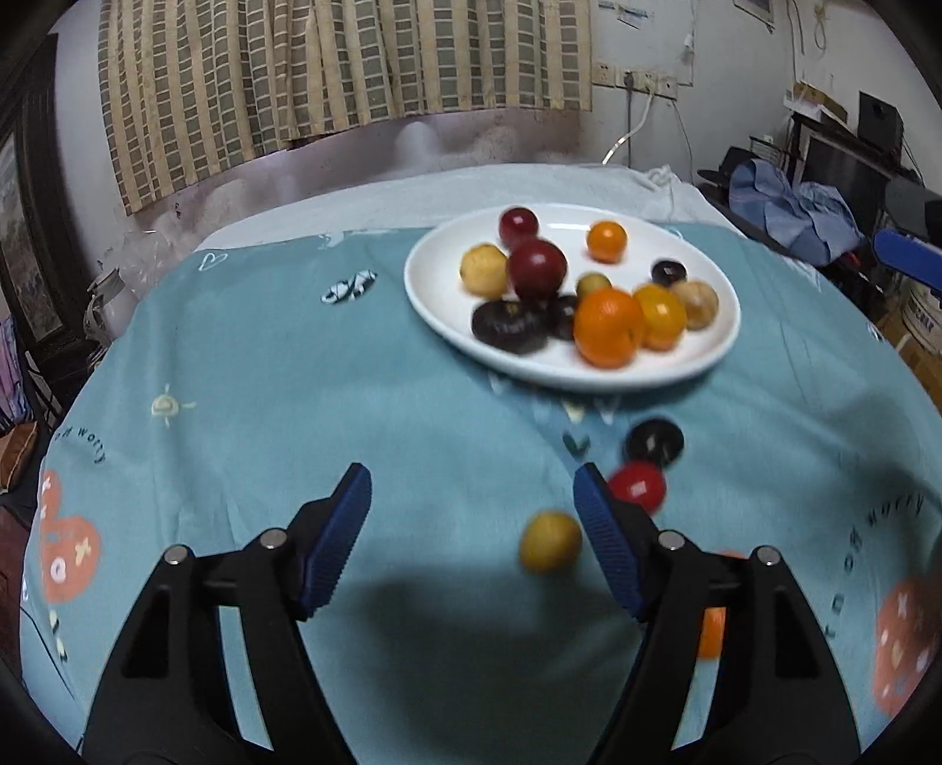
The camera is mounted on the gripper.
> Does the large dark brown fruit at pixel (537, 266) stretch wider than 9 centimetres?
No
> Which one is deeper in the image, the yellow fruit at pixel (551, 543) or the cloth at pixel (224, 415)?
The cloth
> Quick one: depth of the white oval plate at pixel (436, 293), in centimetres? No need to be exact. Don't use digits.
Twenty-six centimetres
